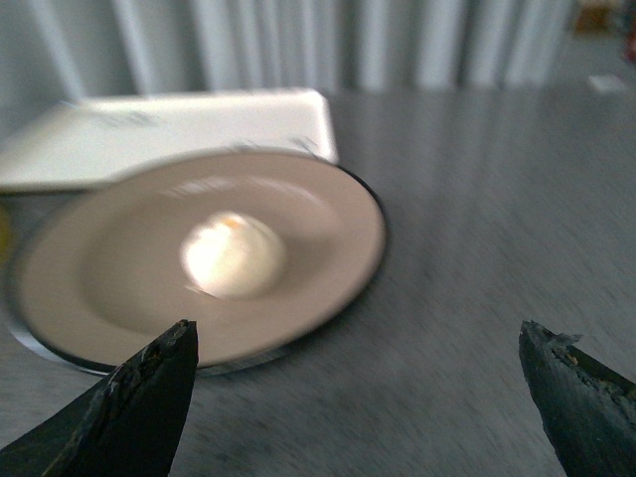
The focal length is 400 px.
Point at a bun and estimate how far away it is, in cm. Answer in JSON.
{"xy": [234, 256], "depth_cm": 21.6}
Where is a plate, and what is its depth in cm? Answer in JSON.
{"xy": [318, 220], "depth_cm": 27.4}
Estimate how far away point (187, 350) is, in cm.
9.2
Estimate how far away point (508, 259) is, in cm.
28.9
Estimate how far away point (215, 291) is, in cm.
22.7
